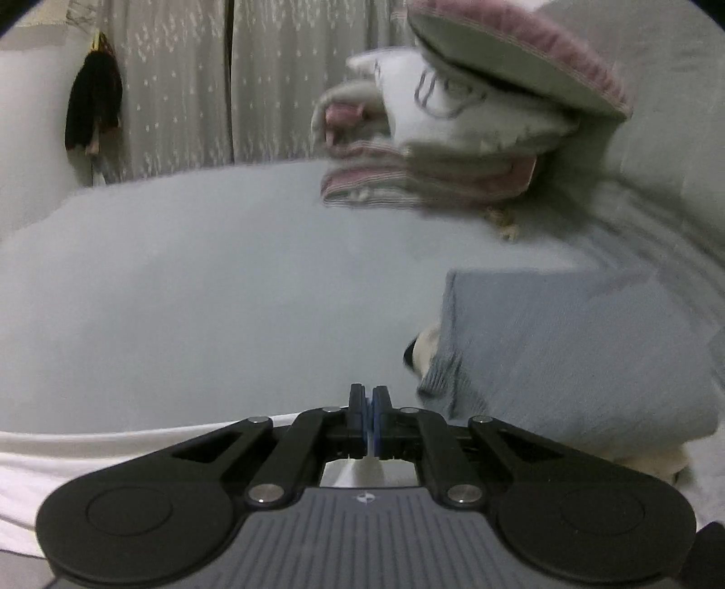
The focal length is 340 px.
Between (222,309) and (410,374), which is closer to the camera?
(410,374)

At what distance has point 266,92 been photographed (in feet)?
5.791

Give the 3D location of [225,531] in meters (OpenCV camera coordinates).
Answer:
(-0.022, 0.035, 0.043)

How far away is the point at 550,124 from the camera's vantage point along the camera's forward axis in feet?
1.650

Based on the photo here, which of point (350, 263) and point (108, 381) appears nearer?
point (108, 381)

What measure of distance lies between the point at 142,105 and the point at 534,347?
2.719 meters

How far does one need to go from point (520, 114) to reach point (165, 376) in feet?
2.238

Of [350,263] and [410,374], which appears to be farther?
[350,263]

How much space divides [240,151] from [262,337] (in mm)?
2125

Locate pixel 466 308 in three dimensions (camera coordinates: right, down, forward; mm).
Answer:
(65, -4, 210)

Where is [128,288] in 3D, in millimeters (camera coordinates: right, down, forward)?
(-337, -37, 396)

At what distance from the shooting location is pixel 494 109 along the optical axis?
0.506m

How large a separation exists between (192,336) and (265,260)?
0.179 metres

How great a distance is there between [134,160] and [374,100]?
89.32 inches

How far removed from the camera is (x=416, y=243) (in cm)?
50.8

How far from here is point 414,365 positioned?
27.6 cm

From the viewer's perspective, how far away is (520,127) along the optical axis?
50.8cm

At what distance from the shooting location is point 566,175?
1.817ft

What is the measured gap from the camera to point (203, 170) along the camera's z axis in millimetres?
1139

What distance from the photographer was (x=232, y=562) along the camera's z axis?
1.44 inches

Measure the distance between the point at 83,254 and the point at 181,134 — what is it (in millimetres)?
1883

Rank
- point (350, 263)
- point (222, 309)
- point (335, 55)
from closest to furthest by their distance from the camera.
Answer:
point (222, 309) < point (350, 263) < point (335, 55)

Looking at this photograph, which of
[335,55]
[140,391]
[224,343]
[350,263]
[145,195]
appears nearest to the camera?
[140,391]
